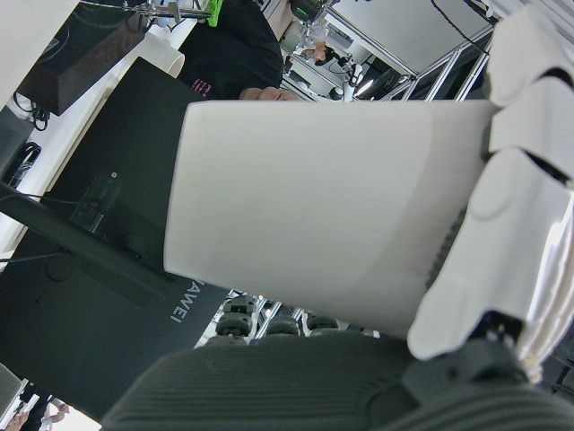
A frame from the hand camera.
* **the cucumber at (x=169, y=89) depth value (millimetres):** not found
